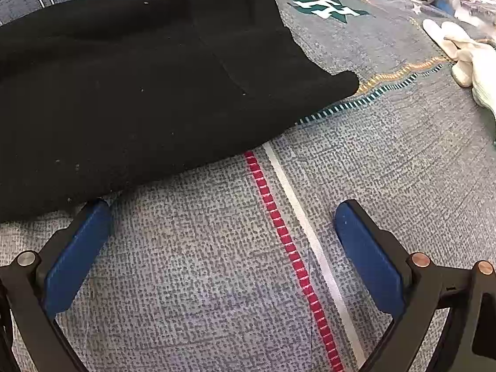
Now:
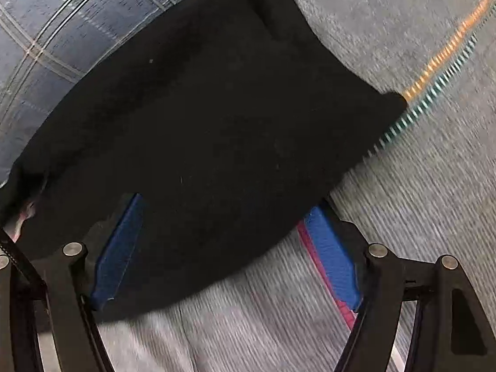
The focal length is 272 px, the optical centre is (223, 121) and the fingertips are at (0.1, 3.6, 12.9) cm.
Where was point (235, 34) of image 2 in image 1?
[222, 13]
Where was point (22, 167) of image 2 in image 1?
out of view
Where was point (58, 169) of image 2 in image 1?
[3, 70]
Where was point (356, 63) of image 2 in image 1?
[318, 60]
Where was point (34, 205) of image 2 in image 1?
out of view
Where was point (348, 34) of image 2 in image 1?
[316, 42]
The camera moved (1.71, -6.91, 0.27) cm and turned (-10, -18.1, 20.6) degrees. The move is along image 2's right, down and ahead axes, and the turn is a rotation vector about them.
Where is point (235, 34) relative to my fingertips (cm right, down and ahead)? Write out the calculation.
Match in image 1: (222, 13)
Lens distortion: small
Corrected for the turn = (222, 13) rotated by (10, 18.1, -20.6) degrees = (260, -58)
Parallax in y = -58 - 34 = -92 px
Pixels from centre = -58 - 121 = -179 px
Depth = (focal length · move down - pixels from centre · move ahead) / parallax = (272 · (-6.91) - (-179) · 0.27) / (-92) = (-1879.52 - (-48.33)) / (-92) = -1831.19 / (-92) = 19.9 cm
Right of the camera ≈ 0.9 cm
Down from the camera ≈ -6.7 cm
From the fingertips = (right, down, depth) - fingertips = (0.9, -6.7, 19.9) - (0.1, 3.6, 12.9) = (0.8, -10.3, 7.0) cm
Between the fingers? no
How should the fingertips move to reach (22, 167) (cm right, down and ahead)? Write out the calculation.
Match in image 1: out of view, so can't triangulate
Depth by eye ≈ 21.4 cm
Right of the camera ≈ -20.2 cm
Down from the camera ≈ 4.6 cm
From the fingertips = (right, down, depth) - fingertips = (-20.2, 4.6, 21.4) - (0.1, 3.6, 12.9) = (-20.3, 1.0, 8.5) cm
Between the fingers? no
